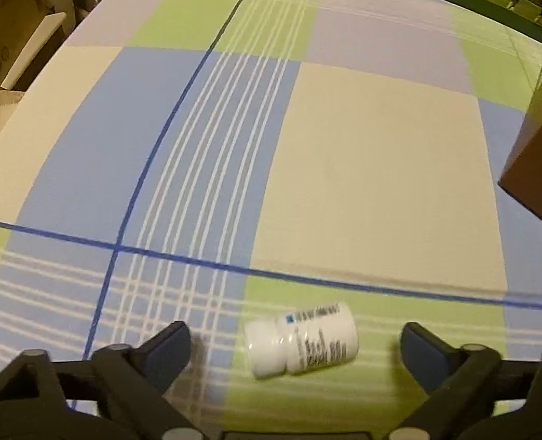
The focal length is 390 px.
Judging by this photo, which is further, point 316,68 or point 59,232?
point 316,68

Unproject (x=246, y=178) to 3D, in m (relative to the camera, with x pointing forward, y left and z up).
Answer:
(0.221, 0.014, 0.024)

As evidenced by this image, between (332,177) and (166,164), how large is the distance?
0.10 metres

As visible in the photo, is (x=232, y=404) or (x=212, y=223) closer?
(x=232, y=404)

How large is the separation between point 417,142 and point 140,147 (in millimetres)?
178

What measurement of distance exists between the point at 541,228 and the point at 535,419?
0.683 feet

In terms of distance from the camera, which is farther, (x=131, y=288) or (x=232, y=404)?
(x=131, y=288)

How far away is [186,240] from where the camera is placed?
200mm

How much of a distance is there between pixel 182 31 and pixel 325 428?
1.002ft

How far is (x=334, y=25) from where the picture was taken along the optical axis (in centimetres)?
30.9

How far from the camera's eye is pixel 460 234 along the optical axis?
0.683 ft

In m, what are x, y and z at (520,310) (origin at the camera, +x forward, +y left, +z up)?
(0.184, -0.143, -0.051)

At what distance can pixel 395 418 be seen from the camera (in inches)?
6.19

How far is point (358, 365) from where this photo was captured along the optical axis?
0.17m

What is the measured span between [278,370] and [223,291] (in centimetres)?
5.0

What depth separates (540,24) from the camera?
32.8cm

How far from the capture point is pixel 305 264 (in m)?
0.20

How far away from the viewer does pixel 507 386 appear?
8.0 cm

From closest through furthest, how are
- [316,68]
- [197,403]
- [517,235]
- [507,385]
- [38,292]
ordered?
1. [507,385]
2. [197,403]
3. [38,292]
4. [517,235]
5. [316,68]

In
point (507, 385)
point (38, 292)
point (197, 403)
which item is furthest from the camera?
point (38, 292)

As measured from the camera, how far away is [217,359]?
0.17 meters

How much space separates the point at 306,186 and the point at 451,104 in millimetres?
145

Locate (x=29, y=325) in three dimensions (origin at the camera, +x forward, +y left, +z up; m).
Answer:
(0.170, 0.128, -0.054)
